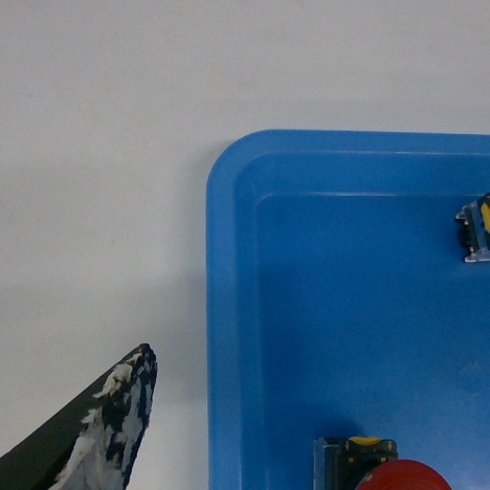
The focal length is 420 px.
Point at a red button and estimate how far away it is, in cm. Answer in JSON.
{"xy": [403, 481], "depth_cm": 12.9}
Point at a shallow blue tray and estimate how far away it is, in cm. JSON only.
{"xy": [354, 325], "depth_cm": 21.8}
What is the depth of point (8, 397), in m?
0.190
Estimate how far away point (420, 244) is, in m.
0.236
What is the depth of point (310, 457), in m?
0.195
